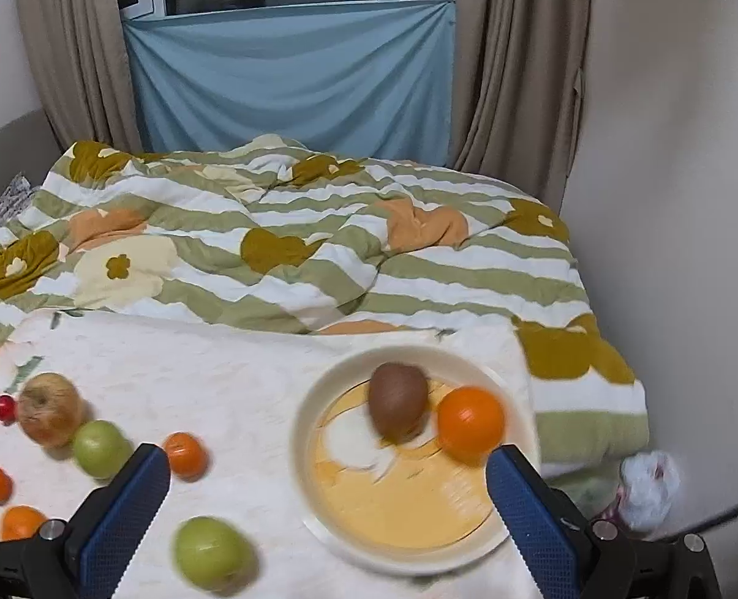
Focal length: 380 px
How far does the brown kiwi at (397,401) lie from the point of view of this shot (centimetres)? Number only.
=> 28.3
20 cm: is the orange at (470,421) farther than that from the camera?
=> Yep.
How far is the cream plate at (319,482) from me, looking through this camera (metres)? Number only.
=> 0.261
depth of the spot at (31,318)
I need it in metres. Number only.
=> 0.376
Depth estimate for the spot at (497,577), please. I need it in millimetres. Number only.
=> 209
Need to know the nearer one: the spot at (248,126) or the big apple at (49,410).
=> big apple at (49,410)
